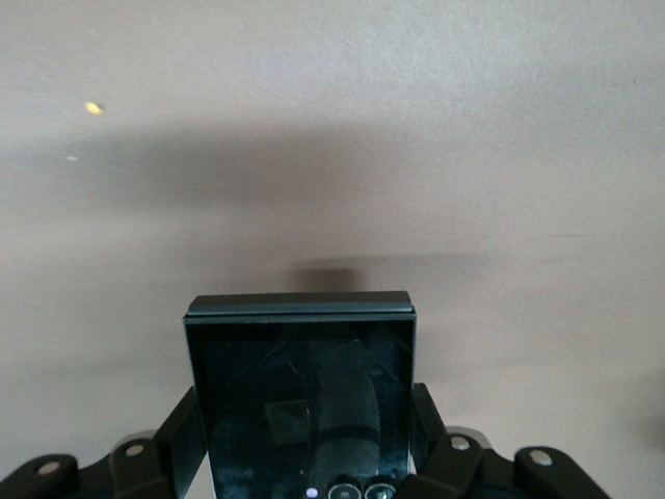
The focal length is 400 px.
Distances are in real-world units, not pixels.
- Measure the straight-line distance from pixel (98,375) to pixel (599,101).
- ~24 cm
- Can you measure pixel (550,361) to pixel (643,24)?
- ~14 cm
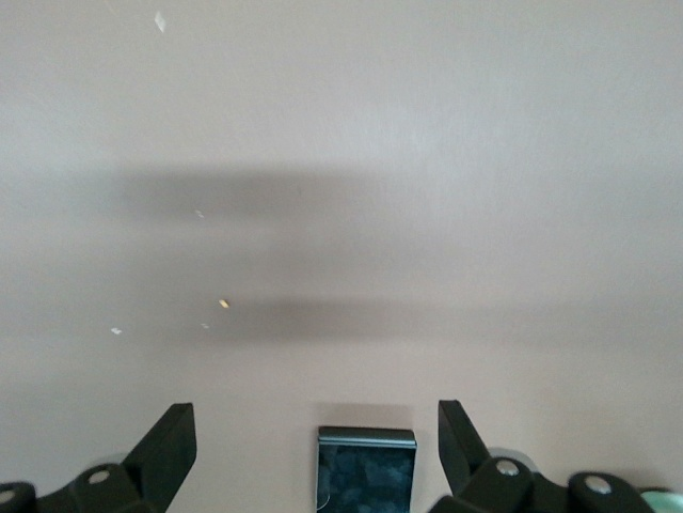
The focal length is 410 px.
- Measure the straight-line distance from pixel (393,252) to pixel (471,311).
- ~7 cm
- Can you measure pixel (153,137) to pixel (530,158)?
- ~24 cm
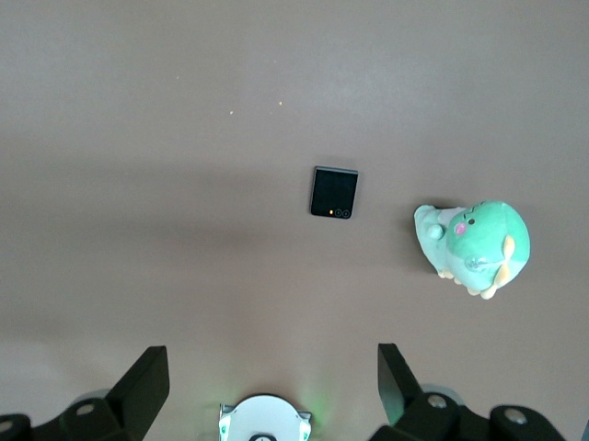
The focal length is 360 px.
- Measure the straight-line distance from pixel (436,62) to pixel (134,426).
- ~60 cm
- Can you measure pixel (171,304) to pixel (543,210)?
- ~69 cm
